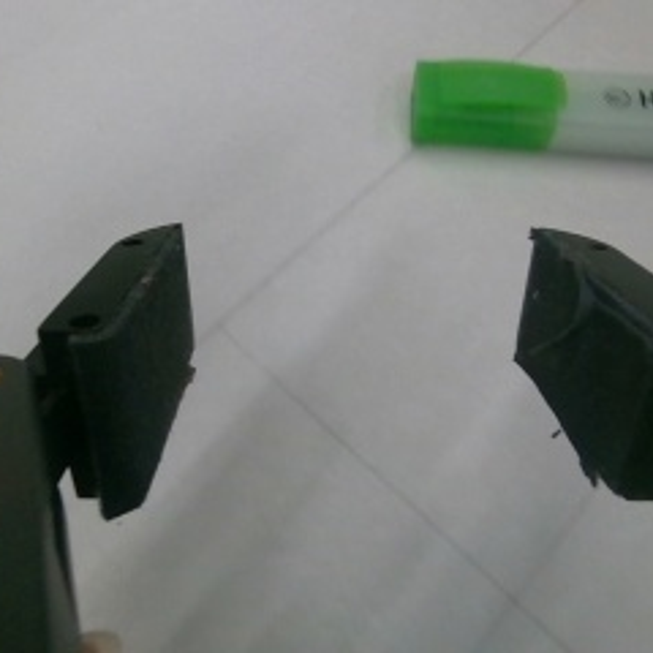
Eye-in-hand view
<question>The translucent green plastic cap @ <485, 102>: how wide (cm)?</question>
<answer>It measures about 2.1 centimetres.</answer>
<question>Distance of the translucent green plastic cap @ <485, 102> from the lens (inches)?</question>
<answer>Somewhere near 6.3 inches.</answer>
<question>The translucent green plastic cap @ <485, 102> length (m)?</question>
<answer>0.040 metres.</answer>
